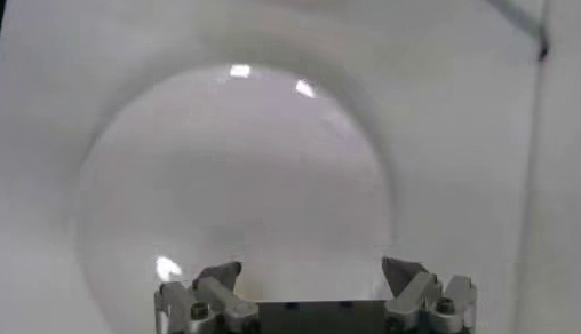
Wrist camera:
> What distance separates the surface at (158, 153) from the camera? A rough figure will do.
I'd estimate 387 millimetres.
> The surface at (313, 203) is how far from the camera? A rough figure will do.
404 millimetres from the camera.
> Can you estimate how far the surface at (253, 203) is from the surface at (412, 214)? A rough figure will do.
approx 180 millimetres
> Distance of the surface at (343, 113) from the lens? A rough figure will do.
It's 408 millimetres away.
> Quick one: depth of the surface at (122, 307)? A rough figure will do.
It's roughly 371 millimetres from the lens.
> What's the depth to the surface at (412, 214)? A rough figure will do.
Estimated at 422 millimetres.
